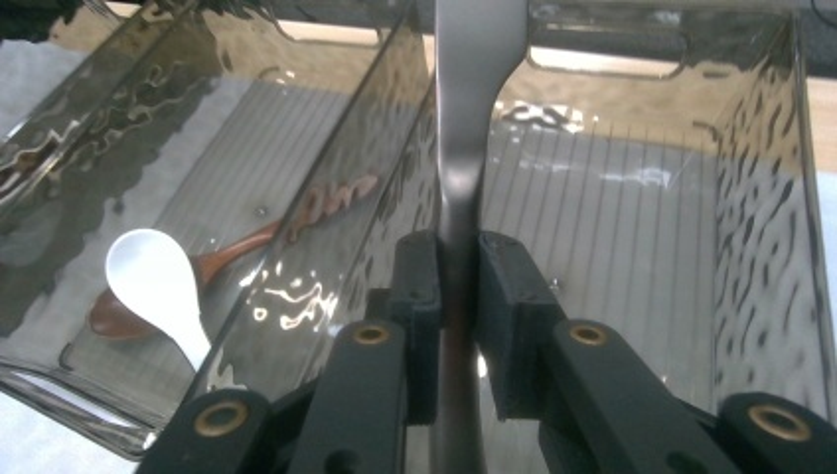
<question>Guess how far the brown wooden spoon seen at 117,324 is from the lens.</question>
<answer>0.236 m</answer>
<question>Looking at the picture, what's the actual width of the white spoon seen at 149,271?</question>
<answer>0.035 m</answer>
